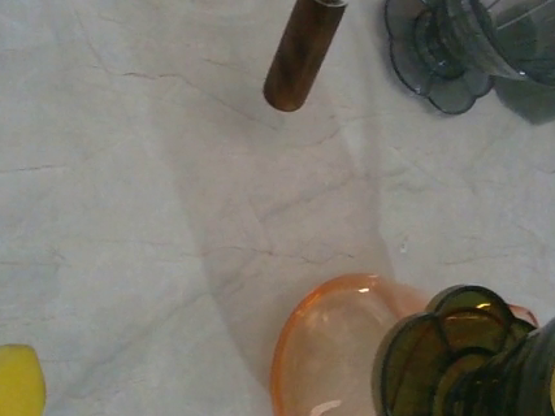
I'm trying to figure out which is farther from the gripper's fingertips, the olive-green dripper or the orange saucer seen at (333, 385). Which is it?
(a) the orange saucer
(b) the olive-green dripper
a
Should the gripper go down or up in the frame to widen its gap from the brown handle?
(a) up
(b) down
b
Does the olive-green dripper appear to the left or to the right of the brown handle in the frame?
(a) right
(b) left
a
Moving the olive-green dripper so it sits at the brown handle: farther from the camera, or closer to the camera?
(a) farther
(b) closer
a
